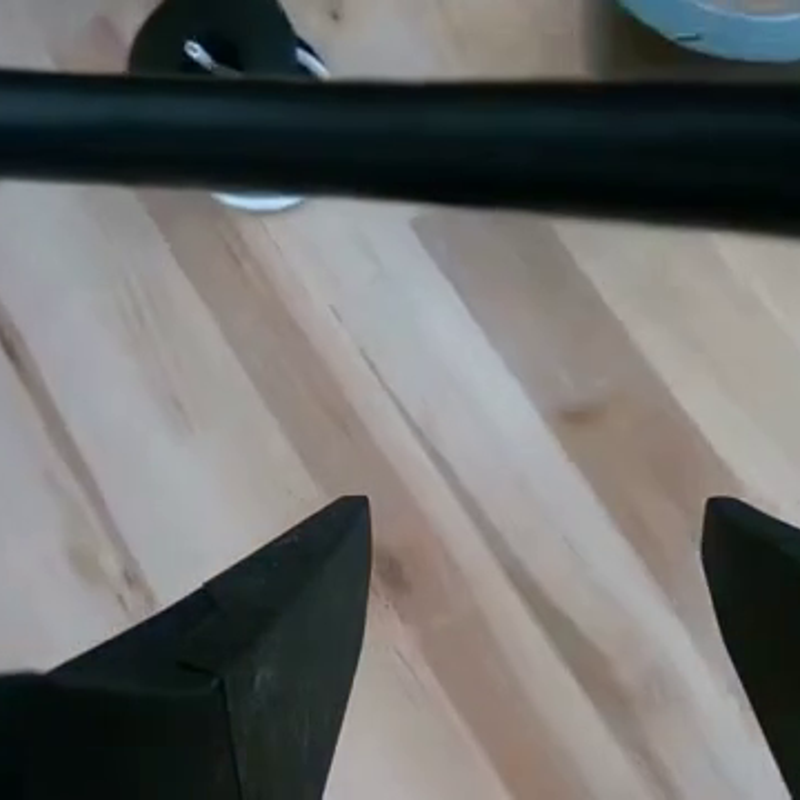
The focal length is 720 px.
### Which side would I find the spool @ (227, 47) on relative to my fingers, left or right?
Left

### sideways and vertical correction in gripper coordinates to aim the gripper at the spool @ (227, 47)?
Left 10.0 centimeters and up 8.5 centimeters

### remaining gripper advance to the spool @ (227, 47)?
18.9 centimeters

